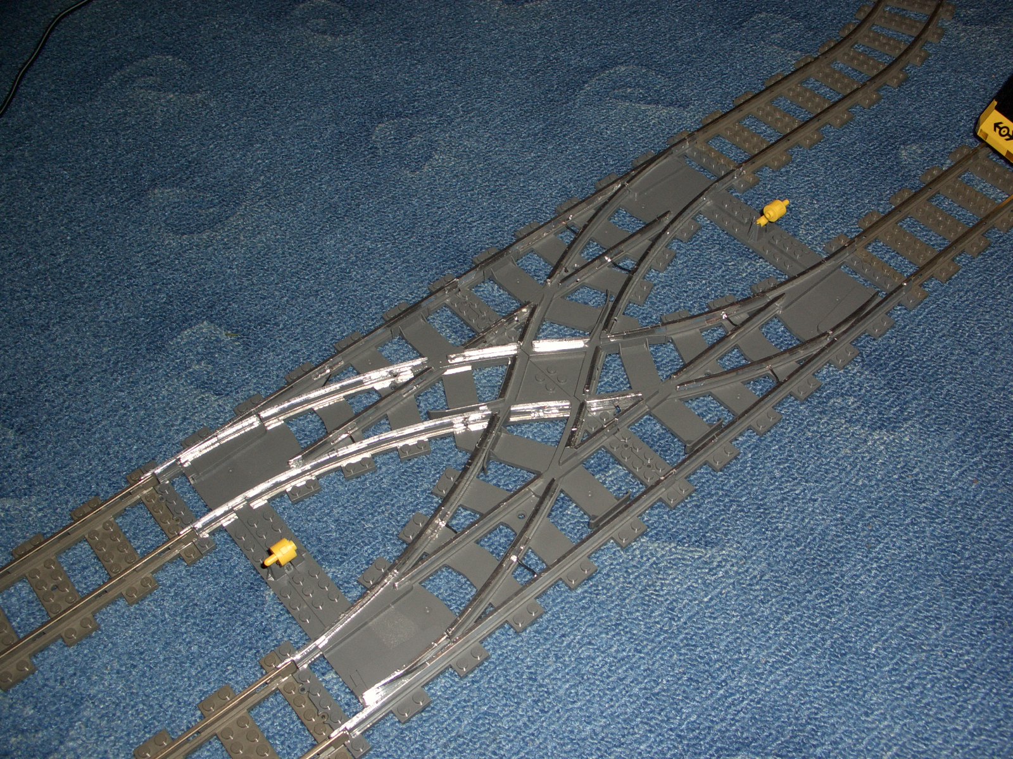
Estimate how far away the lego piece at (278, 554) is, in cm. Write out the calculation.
Endpoints: (263, 566), (294, 543)
Physical span ~ 1.8 cm
Span in the image = sqrt((294 - 263)**2 + (566 - 543)**2) = 39 px
Focal length ~ 960 px
Depth = focal length * physical span / span in the image = 960 * 1.8 / 39 = 44.3 cm
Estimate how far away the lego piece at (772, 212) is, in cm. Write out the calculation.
Endpoints: (756, 223), (789, 200)
Physical span ~ 2.3 cm
Span in the image = sqrt((789 - 756)**2 + (223 - 200)**2) = 40 px
Depth = focal length * physical span / span in the image = 960 * 2.3 / 40 = 55.2 cm
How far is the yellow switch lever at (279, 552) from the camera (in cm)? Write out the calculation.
Endpoints: (263, 566), (294, 543)
Physical span ~ 1.8 cm
Span in the image = sqrt((294 - 263)**2 + (566 - 543)**2) = 39 px
Depth = focal length * physical span / span in the image = 960 * 1.8 / 39 = 44.3 cm
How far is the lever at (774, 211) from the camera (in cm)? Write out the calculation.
Endpoints: (756, 223), (789, 200)
Physical span ~ 2.4 cm
Span in the image = sqrt((789 - 756)**2 + (223 - 200)**2) = 40 px
Depth = focal length * physical span / span in the image = 960 * 2.4 / 40 = 57.6 cm
